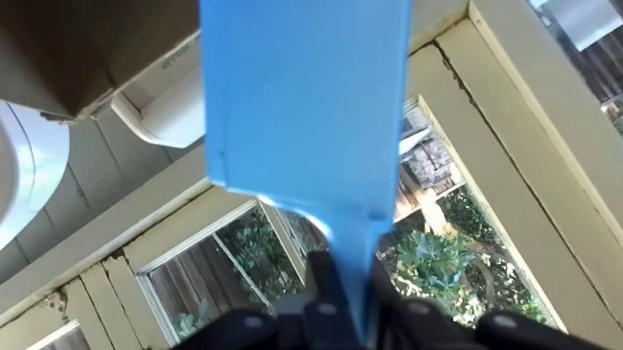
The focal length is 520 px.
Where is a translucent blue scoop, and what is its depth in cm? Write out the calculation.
Pixel: (302, 28)
Edge pixels: (206, 151), (397, 151)
Apparent size = 397 - 206 = 191 px
Real size ≈ 5.4 cm
Depth = focal length * real size / apparent size = 520 * 5.4 / 191 = 14.7 cm
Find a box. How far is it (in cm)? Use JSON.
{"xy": [40, 38], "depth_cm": 30.3}
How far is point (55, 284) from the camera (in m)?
0.872
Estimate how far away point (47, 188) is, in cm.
59.0
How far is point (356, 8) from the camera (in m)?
0.135
